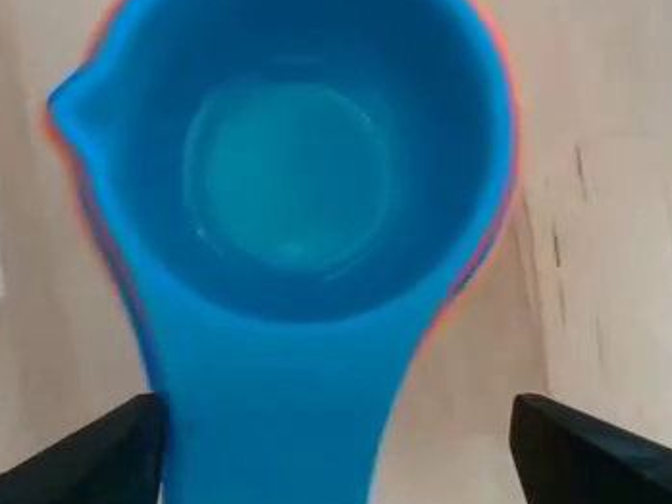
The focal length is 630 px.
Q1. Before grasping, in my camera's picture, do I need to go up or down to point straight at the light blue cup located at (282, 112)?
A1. Head up to aim at the light blue cup located at (282, 112).

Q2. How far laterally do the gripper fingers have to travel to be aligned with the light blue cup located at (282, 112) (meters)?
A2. That's 0.012m to the left.

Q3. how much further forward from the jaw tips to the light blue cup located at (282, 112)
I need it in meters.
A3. 0.039m more.

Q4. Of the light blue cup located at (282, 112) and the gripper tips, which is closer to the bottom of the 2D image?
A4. The gripper tips are nearer the bottom of the 2D image than the light blue cup located at (282, 112).

